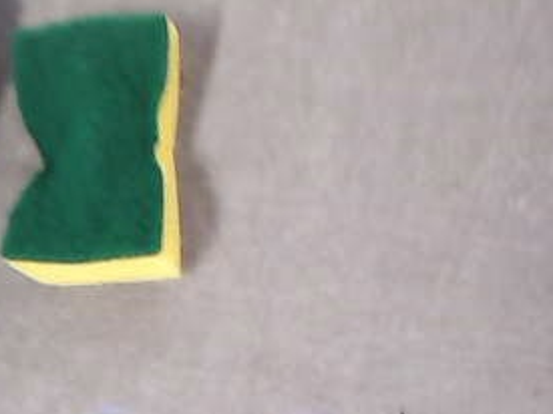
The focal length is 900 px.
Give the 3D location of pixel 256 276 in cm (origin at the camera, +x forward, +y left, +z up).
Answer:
(34.7, 0.8, -2.7)

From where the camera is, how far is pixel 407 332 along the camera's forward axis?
12.90 inches

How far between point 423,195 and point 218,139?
0.09m

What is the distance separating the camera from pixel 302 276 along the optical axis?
0.34 meters

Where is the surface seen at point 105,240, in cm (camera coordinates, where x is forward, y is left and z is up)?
(33.0, 6.3, -1.2)

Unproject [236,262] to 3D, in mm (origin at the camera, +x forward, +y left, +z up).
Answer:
(350, 16, -21)

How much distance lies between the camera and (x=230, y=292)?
1.140 ft

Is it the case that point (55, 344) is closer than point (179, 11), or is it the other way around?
point (55, 344)

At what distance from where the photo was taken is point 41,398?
1.163ft

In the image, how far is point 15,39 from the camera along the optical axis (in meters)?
0.36

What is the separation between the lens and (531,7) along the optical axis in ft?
1.14

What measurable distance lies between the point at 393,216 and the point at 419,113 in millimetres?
41

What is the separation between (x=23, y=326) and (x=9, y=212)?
0.163ft

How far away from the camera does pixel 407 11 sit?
0.36 metres

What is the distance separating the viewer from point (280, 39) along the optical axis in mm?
370

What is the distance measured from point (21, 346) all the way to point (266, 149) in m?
0.13

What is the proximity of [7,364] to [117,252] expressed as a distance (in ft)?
0.26

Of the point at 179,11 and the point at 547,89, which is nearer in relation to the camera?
the point at 547,89

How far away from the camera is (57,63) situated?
354 mm

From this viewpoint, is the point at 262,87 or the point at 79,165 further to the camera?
the point at 262,87
